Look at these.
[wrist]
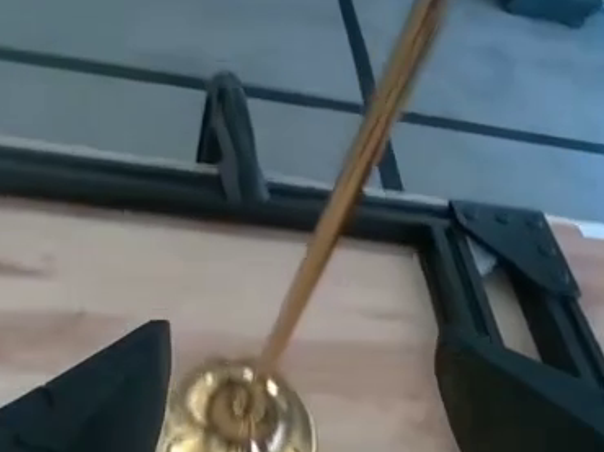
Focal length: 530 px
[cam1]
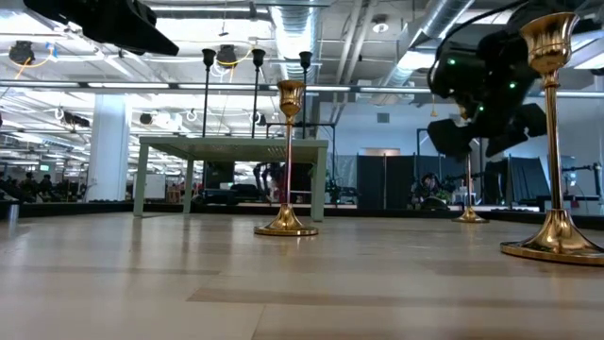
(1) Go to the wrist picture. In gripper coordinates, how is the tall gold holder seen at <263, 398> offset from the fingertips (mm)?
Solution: Left by 7 mm, then down by 82 mm, then forward by 95 mm
